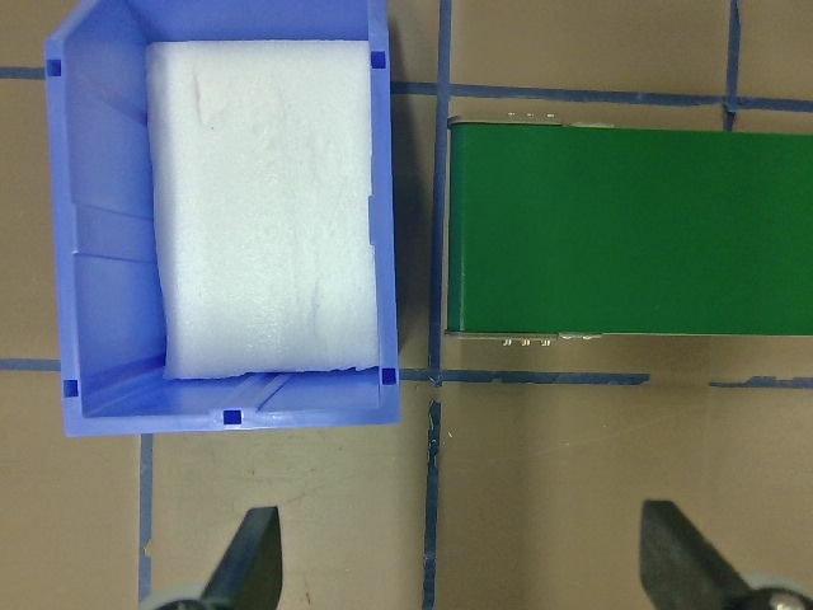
| the blue plastic bin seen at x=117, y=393 horizontal side vs hand | left |
| gripper advance to level with the blue plastic bin (centimeters) | 23.1 |
